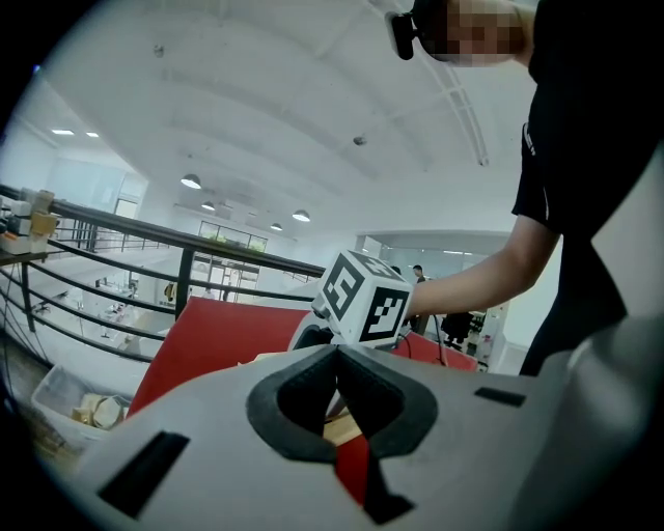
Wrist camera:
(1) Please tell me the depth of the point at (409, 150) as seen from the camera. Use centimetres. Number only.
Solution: 252
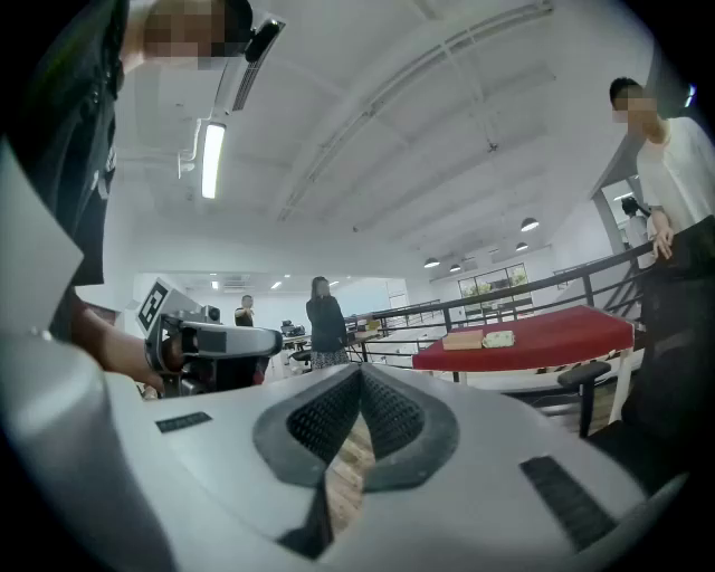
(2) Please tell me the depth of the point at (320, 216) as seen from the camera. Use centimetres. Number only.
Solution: 421
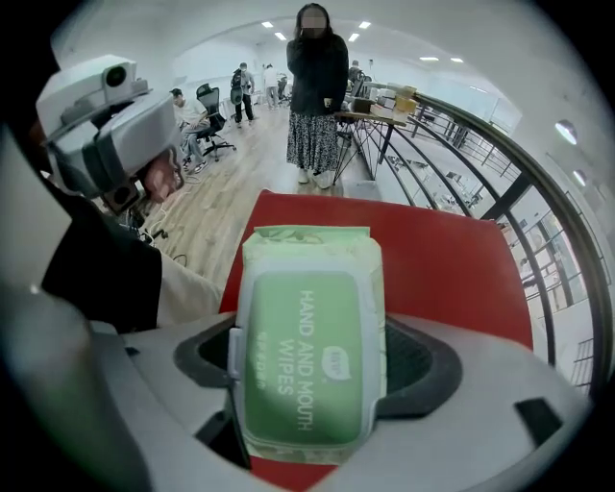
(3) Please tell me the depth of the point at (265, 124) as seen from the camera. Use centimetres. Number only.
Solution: 283
